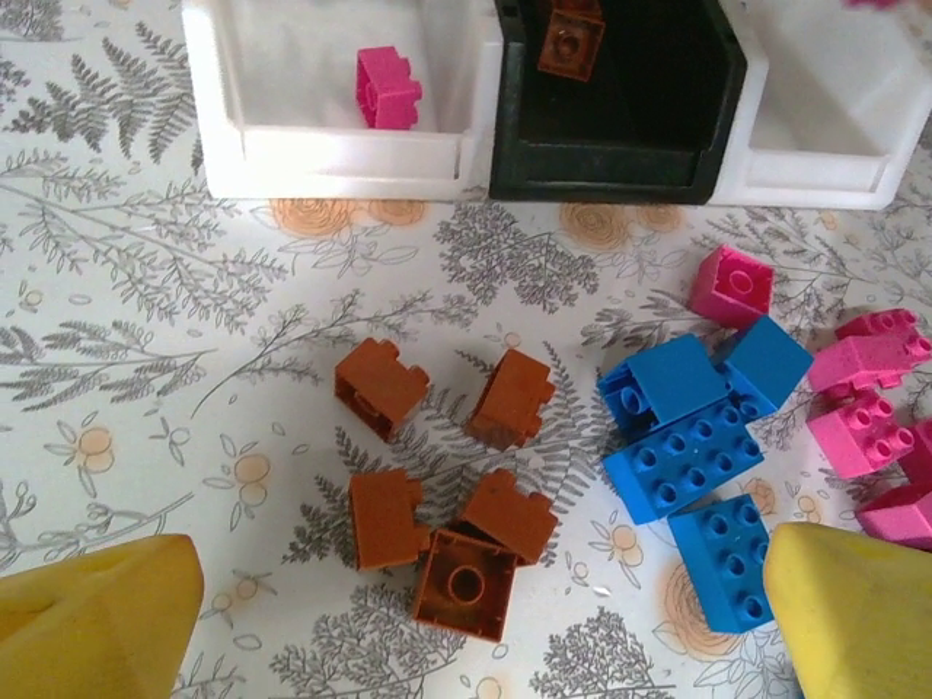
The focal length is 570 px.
Q: In the picture, if the magenta-pink lego @ x=859, y=436 slid a little to the right, would the sideways gap between the magenta-pink lego @ x=859, y=436 and the pink lego @ x=386, y=91 widen?
A: yes
Q: If something were placed exactly halfway between the magenta-pink lego @ x=859, y=436 and the orange-brown brick @ x=503, y=421, would it appear to the right of the magenta-pink lego @ x=859, y=436?
A: no
